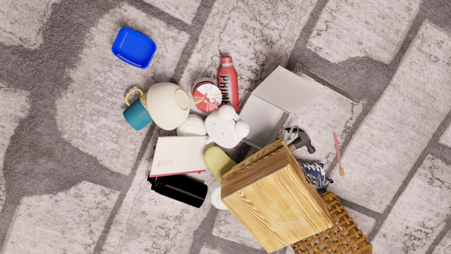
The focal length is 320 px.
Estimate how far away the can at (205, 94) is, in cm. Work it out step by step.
Edges: (206, 77), (206, 112)
Actual span parallel to the image plane ~ 10.8 cm
Span in pixels = 112 - 77 = 35 px
Depth = focal length * actual span / span in pixels = 320 * 10.8 / 35 = 98.7 cm
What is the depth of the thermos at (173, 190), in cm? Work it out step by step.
Edges: (148, 176), (205, 197)
Actual span parallel to the image plane ~ 20.9 cm
Span in pixels = sqrt((205 - 148)**2 + (197 - 176)**2) = 61 px
Depth = focal length * actual span / span in pixels = 320 * 20.9 / 61 = 109.6 cm
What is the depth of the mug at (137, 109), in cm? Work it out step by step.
Edges: (131, 90), (140, 129)
Actual span parallel to the image plane ~ 12.7 cm
Span in pixels = sqrt((140 - 131)**2 + (129 - 90)**2) = 40 px
Depth = focal length * actual span / span in pixels = 320 * 12.7 / 40 = 101.6 cm
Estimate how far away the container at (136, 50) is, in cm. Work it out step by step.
Edges: (115, 39), (152, 56)
Actual span parallel to the image plane ~ 12.5 cm
Span in pixels = sqrt((152 - 115)**2 + (56 - 39)**2) = 41 px
Depth = focal length * actual span / span in pixels = 320 * 12.5 / 41 = 97.6 cm
